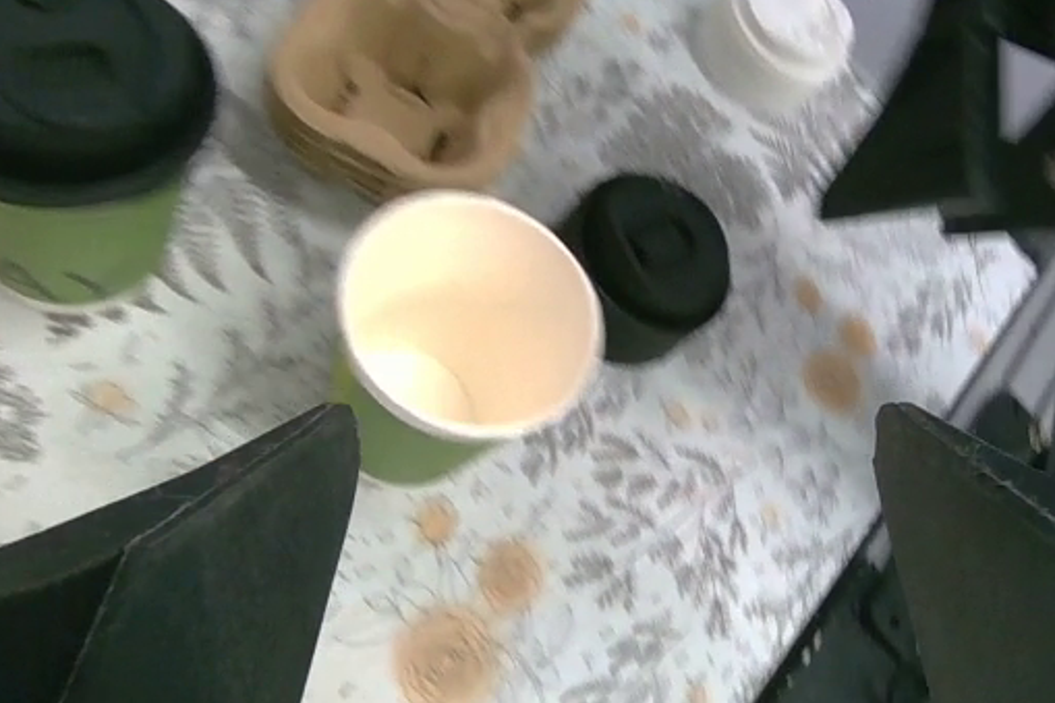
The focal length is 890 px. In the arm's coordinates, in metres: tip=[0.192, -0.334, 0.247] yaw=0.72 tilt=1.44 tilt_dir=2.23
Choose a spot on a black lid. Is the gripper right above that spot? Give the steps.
Black lid: at (50, 81)
Spot straight below the gripper: (343, 646)
Error right in the image ≈ -0.127 m
Error up in the image ≈ 0.122 m
Image right, in the arm's axes = (cos(yaw), sin(yaw)) = (cos(0.72), sin(0.72)) = (0.752, 0.659)
Image up, in the arm's axes = (-sin(yaw), cos(yaw)) = (-0.659, 0.752)
Move = error right * image right + error up * image up = -0.127 * (0.752, 0.659) + 0.122 * (-0.659, 0.752) = (-0.176, 0.008) m
Goal = tip + move = (0.192, -0.334) + (-0.176, 0.008) = (0.016, -0.326) m
Distance to move = sqrt((-0.176)^2 + 0.008^2) = 0.176 m
Lined up (within 0.02 m)? 0.176 >= 0.02, so no
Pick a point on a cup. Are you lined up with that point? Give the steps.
Cup: at (465, 299)
Spot straight below the gripper: (343, 646)
Error right in the image ≈ 0.015 m
Error up in the image ≈ 0.121 m
Image right, in the arm's axes = (cos(yaw), sin(yaw)) = (cos(0.72), sin(0.72)) = (0.752, 0.659)
Image up, in the arm's axes = (-sin(yaw), cos(yaw)) = (-0.659, 0.752)
Move = error right * image right + error up * image up = 0.015 * (0.752, 0.659) + 0.121 * (-0.659, 0.752) = (-0.068, 0.101) m
Goal = tip + move = (0.192, -0.334) + (-0.068, 0.101) = (0.124, -0.233) m
Distance to move = sqrt((-0.068)^2 + 0.101^2) = 0.122 m
Lined up (within 0.02 m)? 0.122 >= 0.02, so no
